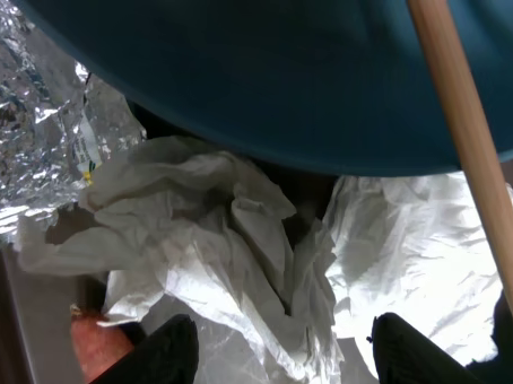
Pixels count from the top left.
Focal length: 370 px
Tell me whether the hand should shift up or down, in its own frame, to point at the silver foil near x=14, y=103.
Up.
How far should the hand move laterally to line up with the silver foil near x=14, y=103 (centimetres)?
Left by 7.7 centimetres.
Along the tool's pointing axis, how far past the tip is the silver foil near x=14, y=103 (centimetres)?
About 3.7 centimetres.
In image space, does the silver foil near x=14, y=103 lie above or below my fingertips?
Above.
